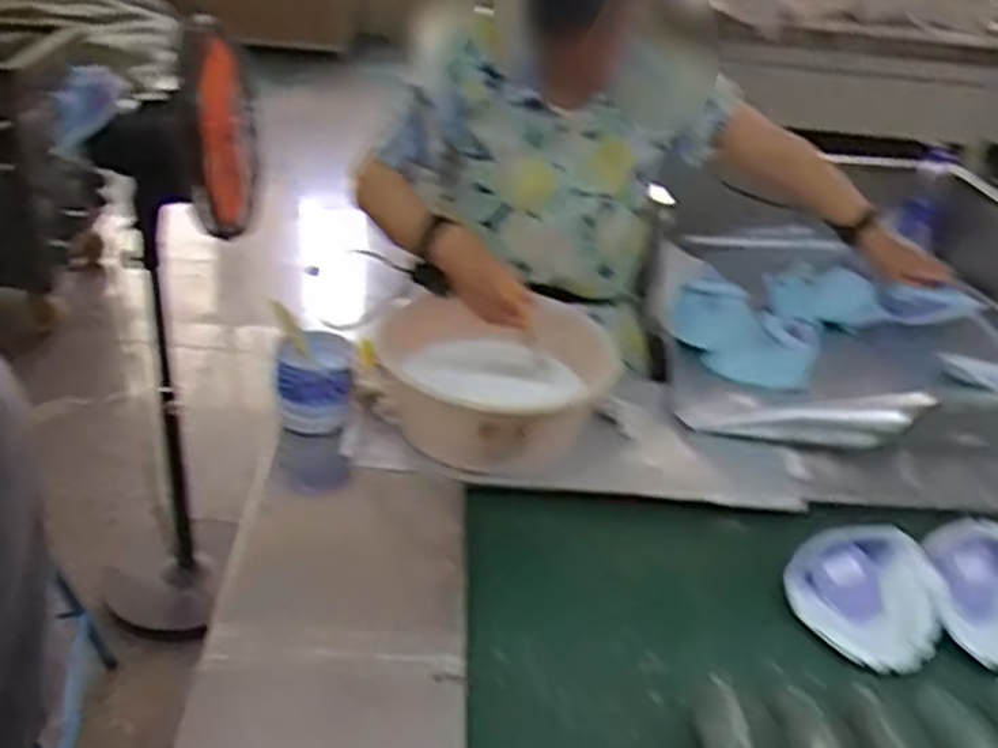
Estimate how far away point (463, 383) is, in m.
1.084
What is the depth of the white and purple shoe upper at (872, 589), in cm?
99.9
